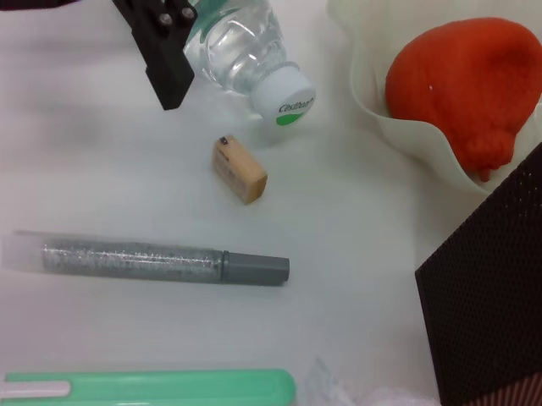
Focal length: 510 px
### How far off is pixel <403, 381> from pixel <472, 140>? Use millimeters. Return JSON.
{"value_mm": 135}

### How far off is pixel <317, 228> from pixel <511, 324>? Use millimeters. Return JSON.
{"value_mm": 110}

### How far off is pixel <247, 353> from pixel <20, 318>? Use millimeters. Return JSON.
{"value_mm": 99}

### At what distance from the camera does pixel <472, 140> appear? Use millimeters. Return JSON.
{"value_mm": 284}

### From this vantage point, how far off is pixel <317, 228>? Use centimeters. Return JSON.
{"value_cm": 27.4}

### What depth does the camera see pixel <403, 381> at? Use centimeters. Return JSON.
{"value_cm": 23.8}

